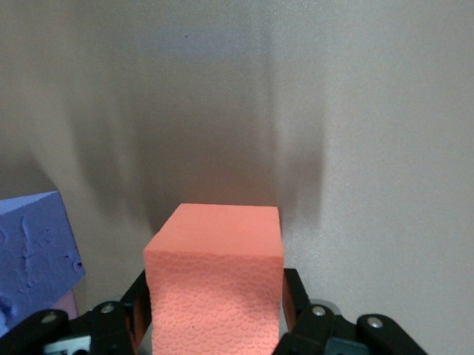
<question>Between the purple block near (41,268) and the orange block near (215,258), which sits closer to the tool tip?</question>
<answer>orange block</answer>
